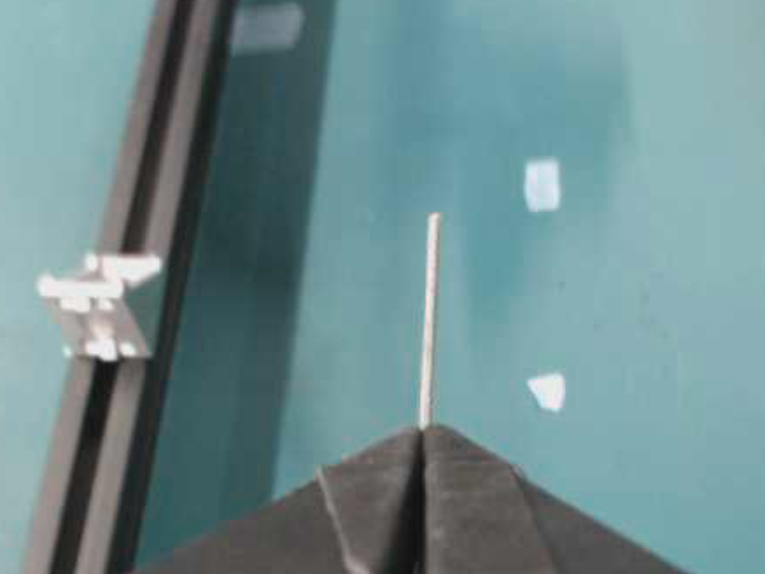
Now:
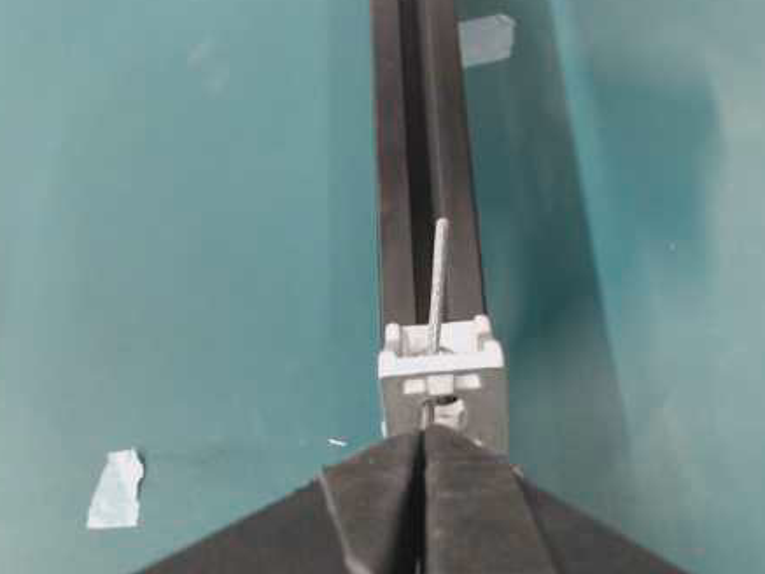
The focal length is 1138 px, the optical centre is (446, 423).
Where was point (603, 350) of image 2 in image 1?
[296, 287]
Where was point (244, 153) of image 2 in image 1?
[69, 104]
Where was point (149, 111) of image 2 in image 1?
[4, 62]
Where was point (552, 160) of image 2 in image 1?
[301, 134]
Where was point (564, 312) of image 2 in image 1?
[276, 255]
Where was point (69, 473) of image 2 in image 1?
out of view
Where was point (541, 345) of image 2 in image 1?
[252, 279]
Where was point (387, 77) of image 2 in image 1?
[151, 66]
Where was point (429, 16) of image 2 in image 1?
[197, 18]
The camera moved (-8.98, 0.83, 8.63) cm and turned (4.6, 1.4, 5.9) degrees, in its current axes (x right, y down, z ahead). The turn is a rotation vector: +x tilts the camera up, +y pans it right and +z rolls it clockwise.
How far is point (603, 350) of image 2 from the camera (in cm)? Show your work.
Match in image 1: (296, 287)
Lens distortion: small
With the camera's turn undone = (296, 287) rotated by (-4.6, -1.4, -5.9) degrees = (260, 396)
Parallax in x = 260 − 603 = -343 px
Pixels from centre = 260 − 446 = -186 px
Depth = (focal length × move right − pixels from centre × move ahead) ÷ parallax = (1138 × (-8.98) − (-186) × 8.63) ÷ (-343) = (-10219.24 − (-1605.18)) ÷ (-343) = -8614.06 ÷ (-343) = 25.1 cm
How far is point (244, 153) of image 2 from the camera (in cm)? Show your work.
Match in image 1: (69, 104)
Lens distortion: small
With the camera's turn undone = (69, 104) rotated by (-4.6, -1.4, -5.9) degrees = (19, 239)
Parallax in x = 19 − 244 = -225 px
Pixels from centre = 19 − 446 = -427 px
Depth = (focal length × move right − pixels from centre × move ahead) ÷ parallax = (1138 × (-8.98) − (-427) × 8.63) ÷ (-225) = (-10219.24 − (-3685.01)) ÷ (-225) = -6534.23 ÷ (-225) = 29.0 cm
